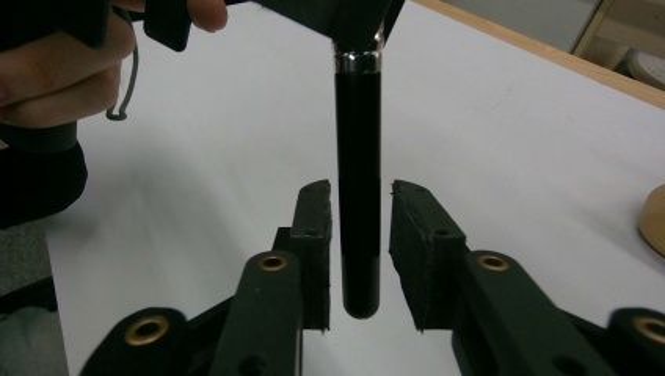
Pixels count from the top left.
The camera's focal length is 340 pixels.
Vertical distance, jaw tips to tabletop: 9.0 cm
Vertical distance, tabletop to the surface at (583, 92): 0.0 cm
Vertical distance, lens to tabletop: 17.8 cm
